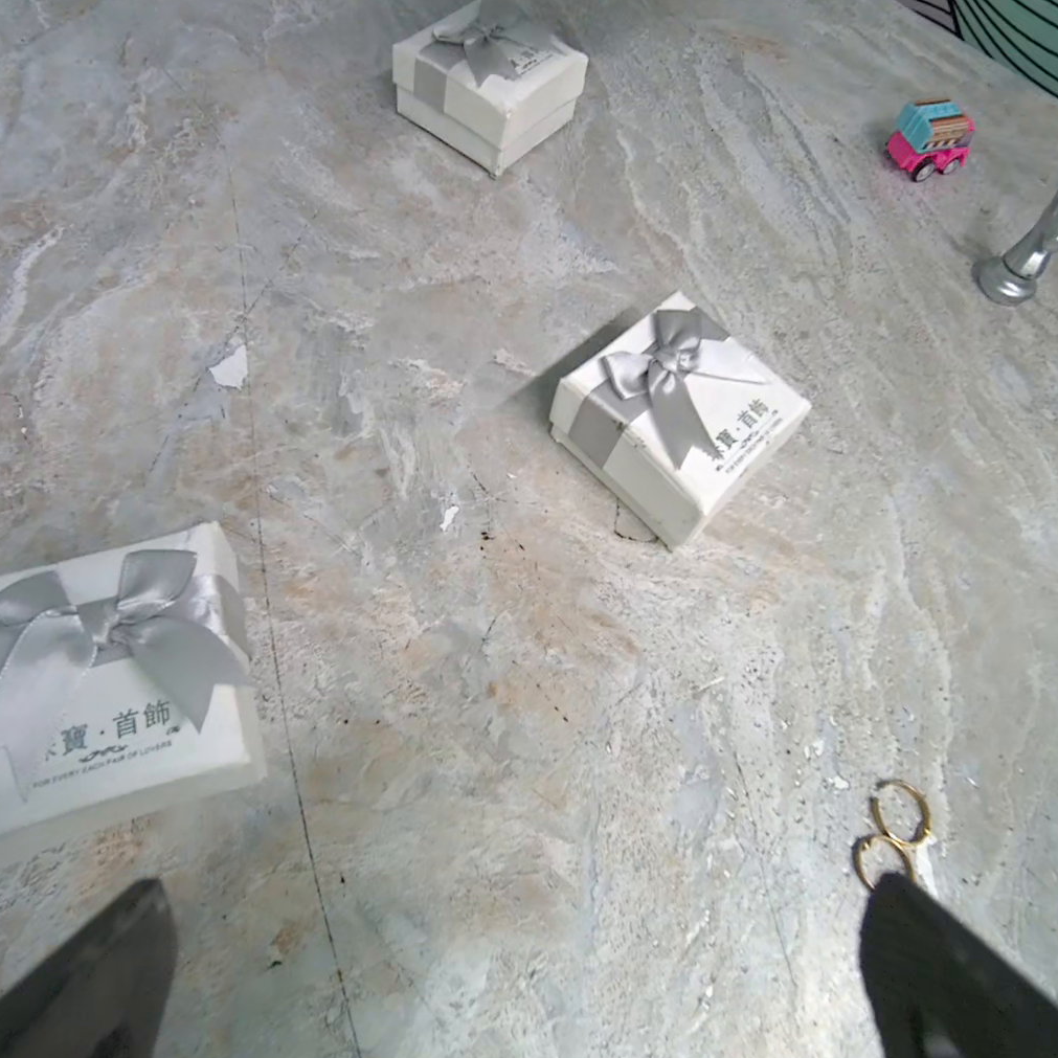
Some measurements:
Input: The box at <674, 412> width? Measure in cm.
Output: Just about 7.2cm.
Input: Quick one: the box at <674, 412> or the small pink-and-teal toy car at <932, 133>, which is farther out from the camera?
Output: Probably the small pink-and-teal toy car.
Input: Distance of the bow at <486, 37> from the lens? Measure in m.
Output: Around 0.370m.
